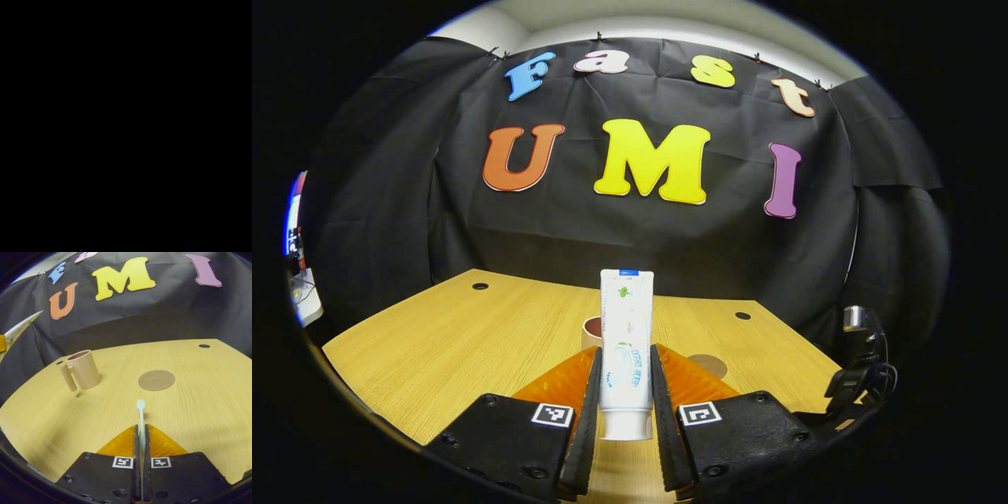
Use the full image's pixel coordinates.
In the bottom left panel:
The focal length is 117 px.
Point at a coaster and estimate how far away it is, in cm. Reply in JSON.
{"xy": [156, 379], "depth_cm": 30.7}
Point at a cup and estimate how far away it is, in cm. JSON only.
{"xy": [83, 369], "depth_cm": 28.4}
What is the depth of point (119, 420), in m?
0.199
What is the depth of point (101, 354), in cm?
60.3
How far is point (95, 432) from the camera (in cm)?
17.5
